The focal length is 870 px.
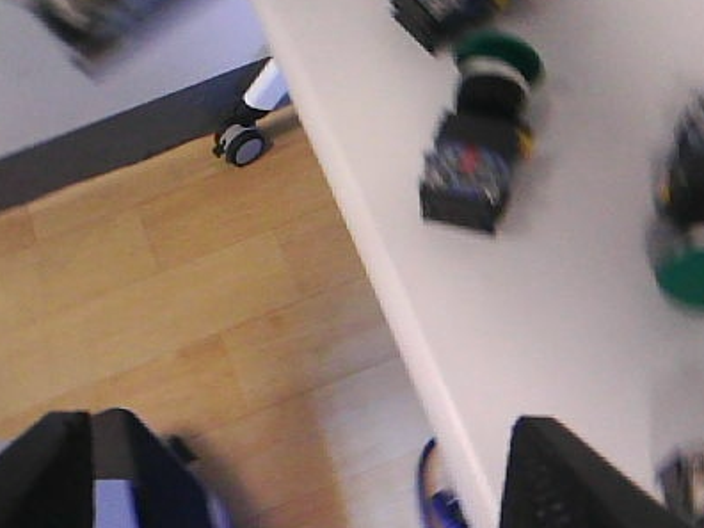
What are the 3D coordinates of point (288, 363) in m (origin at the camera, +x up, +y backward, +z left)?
(-0.131, -1.144, 0.083)

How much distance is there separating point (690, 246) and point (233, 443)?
33.52 inches

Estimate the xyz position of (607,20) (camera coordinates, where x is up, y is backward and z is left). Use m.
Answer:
(0.113, -0.418, -0.118)

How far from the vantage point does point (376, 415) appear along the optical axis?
1.11 metres

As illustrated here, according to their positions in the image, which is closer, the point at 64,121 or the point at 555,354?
the point at 555,354

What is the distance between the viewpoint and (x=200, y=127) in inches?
49.95

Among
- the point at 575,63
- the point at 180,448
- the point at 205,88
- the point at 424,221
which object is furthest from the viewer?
the point at 205,88

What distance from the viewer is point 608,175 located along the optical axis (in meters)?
0.38

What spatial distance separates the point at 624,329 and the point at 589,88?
116 millimetres

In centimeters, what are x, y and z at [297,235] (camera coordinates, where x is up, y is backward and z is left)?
(4.0, -122.0, 7.6)

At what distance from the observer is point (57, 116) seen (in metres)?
1.13

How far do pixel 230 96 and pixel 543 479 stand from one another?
118.1cm

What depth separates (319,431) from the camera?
1.10 m

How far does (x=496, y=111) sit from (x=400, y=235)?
65 mm

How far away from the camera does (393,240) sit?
0.38m

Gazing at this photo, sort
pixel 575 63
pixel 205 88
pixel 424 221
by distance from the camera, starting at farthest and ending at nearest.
pixel 205 88
pixel 575 63
pixel 424 221

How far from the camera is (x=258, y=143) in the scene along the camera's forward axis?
4.170 feet

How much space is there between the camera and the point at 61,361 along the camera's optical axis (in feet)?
3.81

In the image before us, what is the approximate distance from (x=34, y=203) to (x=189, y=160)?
236 millimetres

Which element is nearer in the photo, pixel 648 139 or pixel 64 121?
pixel 648 139

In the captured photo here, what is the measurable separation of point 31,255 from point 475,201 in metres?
1.02

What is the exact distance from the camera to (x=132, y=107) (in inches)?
46.24
